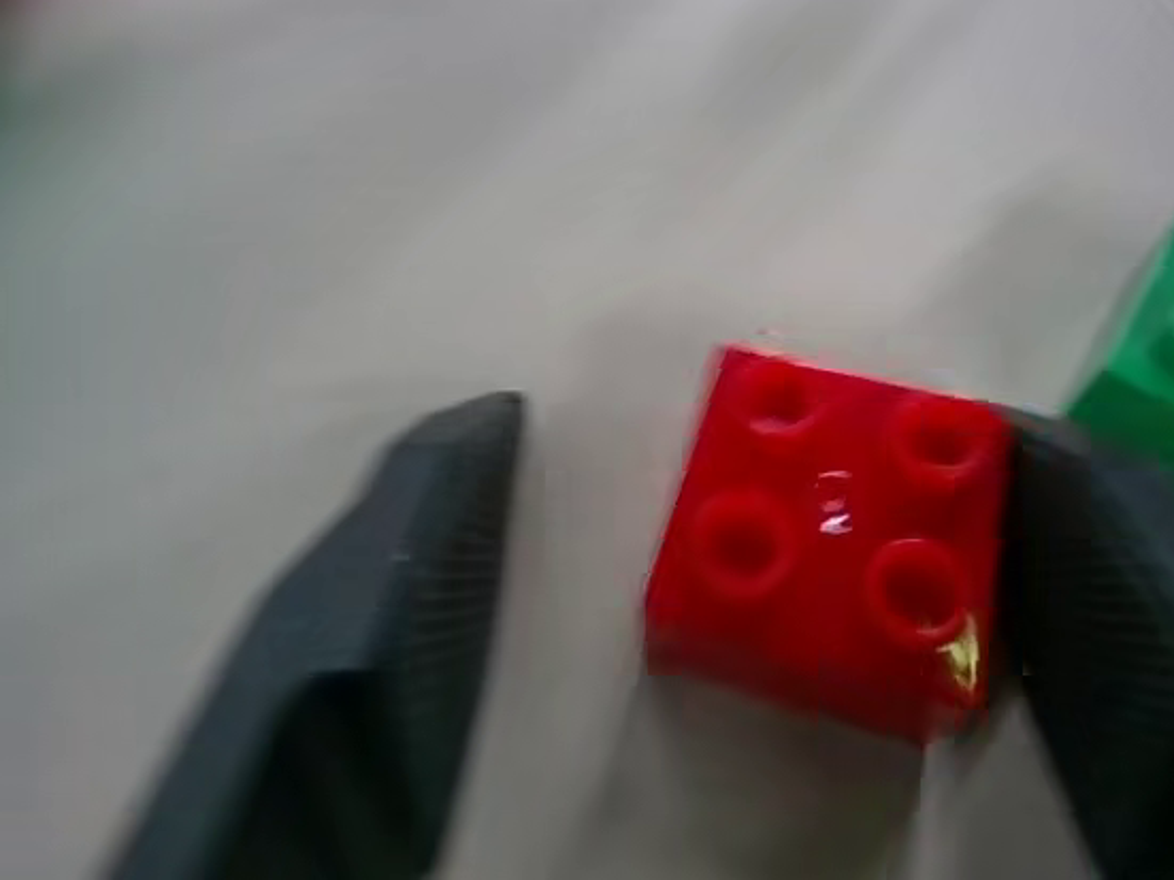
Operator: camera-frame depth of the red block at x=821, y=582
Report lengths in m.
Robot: 0.082 m
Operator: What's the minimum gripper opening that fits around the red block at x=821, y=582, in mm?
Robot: 33 mm
